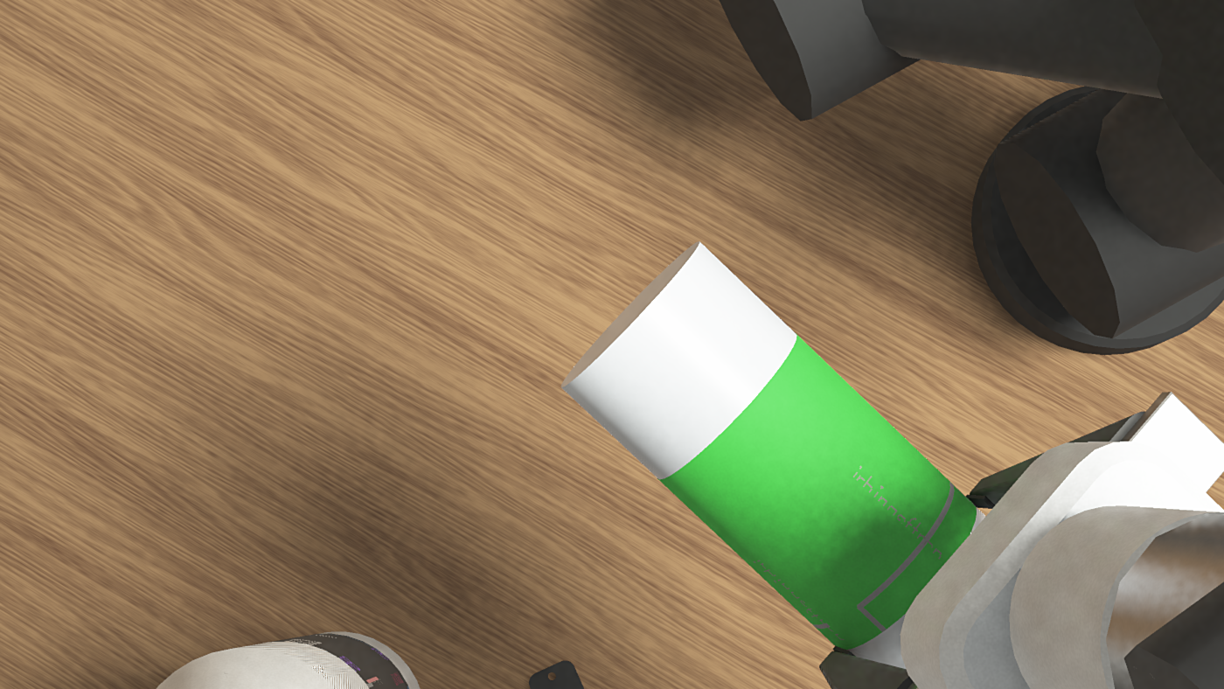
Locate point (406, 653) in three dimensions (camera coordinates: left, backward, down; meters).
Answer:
(0.103, -0.927, 0.154)

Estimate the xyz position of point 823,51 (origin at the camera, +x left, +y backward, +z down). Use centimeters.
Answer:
(-8.5, -75.3, -11.9)

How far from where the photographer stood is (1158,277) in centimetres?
81.0

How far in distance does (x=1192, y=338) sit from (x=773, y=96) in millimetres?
247

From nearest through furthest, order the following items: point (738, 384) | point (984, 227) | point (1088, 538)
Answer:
point (1088, 538)
point (738, 384)
point (984, 227)

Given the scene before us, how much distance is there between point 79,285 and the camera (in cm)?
95.1

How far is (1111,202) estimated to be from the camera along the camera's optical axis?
31.38 inches

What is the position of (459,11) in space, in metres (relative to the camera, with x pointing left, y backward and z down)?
(0.079, -0.968, -0.173)

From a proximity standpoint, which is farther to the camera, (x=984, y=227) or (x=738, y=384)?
(x=984, y=227)

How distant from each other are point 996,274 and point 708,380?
428 mm

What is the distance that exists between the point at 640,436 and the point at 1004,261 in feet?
1.392

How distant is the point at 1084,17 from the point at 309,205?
1.456 feet

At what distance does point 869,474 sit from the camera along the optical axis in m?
0.534

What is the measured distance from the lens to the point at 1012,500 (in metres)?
0.441

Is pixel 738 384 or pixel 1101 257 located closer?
pixel 738 384

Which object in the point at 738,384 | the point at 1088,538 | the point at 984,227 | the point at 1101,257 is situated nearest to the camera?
the point at 1088,538

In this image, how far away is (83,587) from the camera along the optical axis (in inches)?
36.69

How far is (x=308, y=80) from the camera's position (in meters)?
0.964

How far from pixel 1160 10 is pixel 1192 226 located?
0.555 feet

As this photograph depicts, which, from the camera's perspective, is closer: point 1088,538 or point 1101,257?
point 1088,538

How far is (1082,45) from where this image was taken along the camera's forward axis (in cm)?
66.0

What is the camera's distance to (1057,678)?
0.390 m

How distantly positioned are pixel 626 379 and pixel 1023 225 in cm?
40.2
